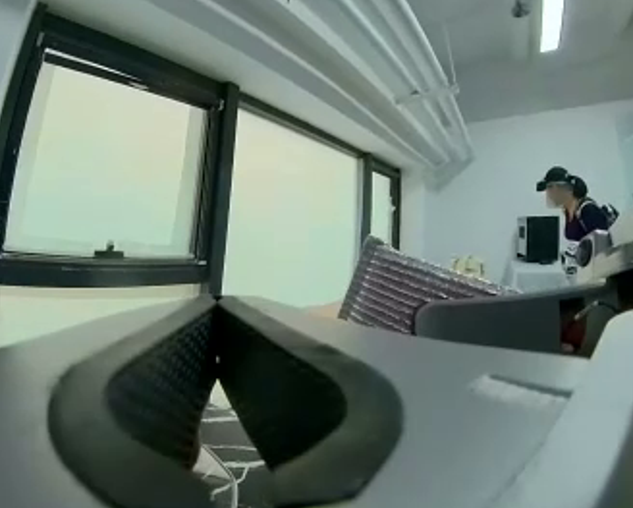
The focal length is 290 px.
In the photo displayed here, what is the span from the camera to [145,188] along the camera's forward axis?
1.01 metres

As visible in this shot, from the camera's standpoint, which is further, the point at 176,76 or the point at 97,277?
the point at 176,76

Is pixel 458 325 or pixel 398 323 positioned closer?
pixel 458 325

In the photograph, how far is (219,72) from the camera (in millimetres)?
1063

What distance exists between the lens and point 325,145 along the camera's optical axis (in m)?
2.08

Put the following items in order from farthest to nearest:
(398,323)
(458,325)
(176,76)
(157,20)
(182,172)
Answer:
(182,172)
(176,76)
(157,20)
(398,323)
(458,325)

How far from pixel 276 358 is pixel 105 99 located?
1173 millimetres

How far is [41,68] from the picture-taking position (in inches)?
21.27

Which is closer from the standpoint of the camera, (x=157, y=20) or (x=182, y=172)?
(x=157, y=20)

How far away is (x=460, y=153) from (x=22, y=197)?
404.8cm

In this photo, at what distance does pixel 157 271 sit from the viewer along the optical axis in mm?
1060

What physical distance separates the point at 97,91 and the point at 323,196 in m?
1.62

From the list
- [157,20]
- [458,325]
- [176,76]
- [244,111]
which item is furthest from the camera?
[244,111]

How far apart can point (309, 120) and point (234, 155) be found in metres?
0.66

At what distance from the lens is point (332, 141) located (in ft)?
6.89

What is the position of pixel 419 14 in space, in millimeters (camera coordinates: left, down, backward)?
(-1236, -2237, -2370)

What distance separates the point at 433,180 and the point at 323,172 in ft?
7.12

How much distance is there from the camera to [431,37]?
2778 mm

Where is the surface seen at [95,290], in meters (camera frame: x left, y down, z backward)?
(0.788, 0.192, -0.907)

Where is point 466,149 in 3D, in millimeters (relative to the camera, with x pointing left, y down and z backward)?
(-1790, -1078, -3295)

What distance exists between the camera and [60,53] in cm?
54.6

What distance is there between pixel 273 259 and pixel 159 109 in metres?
1.05

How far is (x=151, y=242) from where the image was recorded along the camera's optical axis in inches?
42.83
